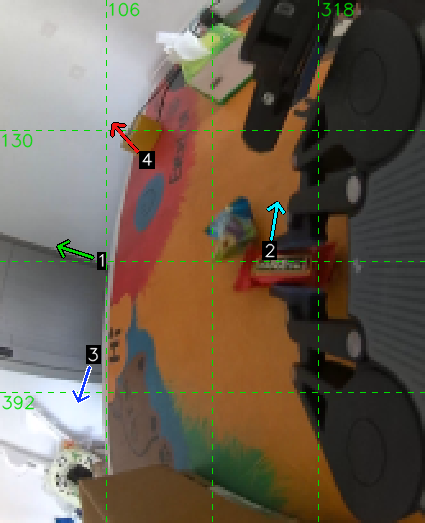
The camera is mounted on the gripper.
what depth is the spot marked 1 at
159.4 centimeters
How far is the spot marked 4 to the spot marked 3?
158.6 centimeters
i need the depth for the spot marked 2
19.4 centimeters
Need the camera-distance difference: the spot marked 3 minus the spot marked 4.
55.1 centimeters
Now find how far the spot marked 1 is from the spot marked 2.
178.5 centimeters
